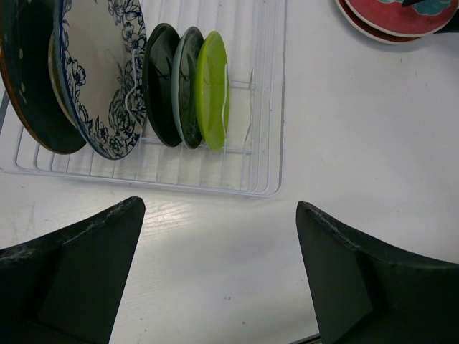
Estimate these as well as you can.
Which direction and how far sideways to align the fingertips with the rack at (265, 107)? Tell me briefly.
About 6.3 cm right.

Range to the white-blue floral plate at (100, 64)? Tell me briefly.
Around 30.3 cm.

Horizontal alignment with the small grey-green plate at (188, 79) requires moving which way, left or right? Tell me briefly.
Going by the photo, left.

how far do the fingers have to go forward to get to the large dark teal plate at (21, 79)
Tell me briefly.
Close to 14.2 cm.

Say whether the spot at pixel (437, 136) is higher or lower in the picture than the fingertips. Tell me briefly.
In the picture, the spot at pixel (437, 136) appears higher than the fingertips.

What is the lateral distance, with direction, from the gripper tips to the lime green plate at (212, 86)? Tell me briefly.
About 1.5 cm left.

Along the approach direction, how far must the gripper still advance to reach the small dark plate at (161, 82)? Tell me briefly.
18.7 cm from the fingertips.

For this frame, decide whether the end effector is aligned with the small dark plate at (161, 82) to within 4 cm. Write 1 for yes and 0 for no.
0

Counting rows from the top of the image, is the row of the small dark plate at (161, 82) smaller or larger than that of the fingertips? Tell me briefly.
The row number is smaller for the small dark plate at (161, 82).

